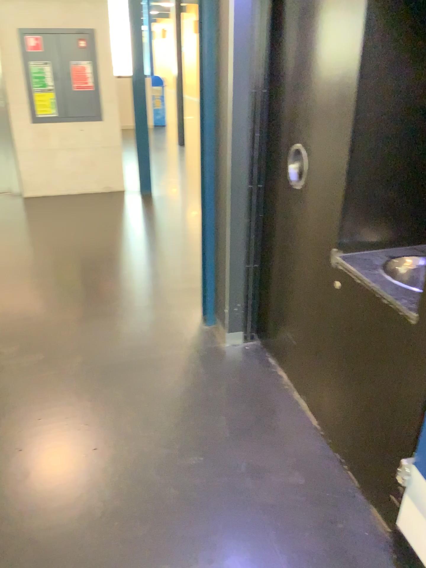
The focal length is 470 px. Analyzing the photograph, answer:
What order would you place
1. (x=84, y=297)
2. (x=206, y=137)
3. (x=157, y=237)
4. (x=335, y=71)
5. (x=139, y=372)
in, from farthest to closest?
(x=157, y=237), (x=84, y=297), (x=139, y=372), (x=206, y=137), (x=335, y=71)

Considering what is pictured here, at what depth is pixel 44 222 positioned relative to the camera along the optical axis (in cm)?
480

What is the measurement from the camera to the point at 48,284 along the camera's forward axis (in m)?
3.51

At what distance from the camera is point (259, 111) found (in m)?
2.30

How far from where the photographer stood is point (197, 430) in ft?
7.08

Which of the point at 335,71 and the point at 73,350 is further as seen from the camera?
the point at 73,350

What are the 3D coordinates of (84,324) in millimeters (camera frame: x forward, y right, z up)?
(3000, -810, -293)

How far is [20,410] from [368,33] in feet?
7.04

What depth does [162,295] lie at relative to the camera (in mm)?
3359

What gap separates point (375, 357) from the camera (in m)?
1.66

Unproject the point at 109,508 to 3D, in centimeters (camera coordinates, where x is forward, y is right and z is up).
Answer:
(178, -39, -87)

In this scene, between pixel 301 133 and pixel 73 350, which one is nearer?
pixel 301 133

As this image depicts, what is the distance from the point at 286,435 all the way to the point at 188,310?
4.05ft

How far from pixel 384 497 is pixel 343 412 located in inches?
12.8

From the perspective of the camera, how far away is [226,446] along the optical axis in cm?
207

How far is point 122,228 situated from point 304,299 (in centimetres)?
279

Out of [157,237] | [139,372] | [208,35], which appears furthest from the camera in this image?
[157,237]

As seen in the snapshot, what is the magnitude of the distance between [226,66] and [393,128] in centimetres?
87

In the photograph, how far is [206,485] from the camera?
188cm

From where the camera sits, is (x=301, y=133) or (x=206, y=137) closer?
(x=301, y=133)

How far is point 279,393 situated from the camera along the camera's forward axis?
94.3 inches

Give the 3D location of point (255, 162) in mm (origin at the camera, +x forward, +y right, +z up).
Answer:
(2414, 220, 591)

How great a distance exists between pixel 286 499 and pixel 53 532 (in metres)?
0.86
